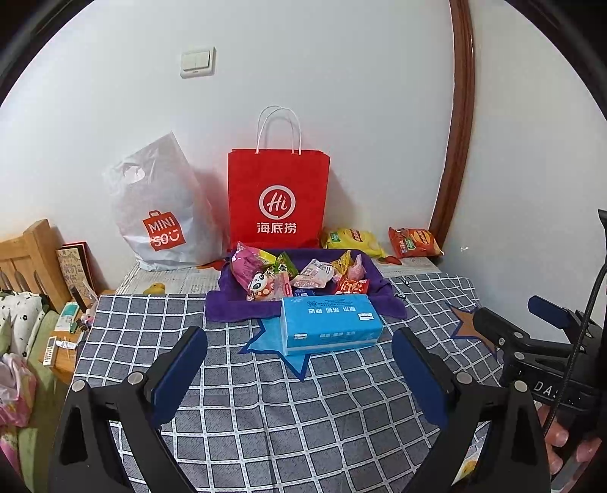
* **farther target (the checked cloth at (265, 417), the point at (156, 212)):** point at (156, 212)
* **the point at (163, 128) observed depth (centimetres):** 45.2
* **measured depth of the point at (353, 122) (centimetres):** 53.8
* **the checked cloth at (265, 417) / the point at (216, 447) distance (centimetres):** 7.8
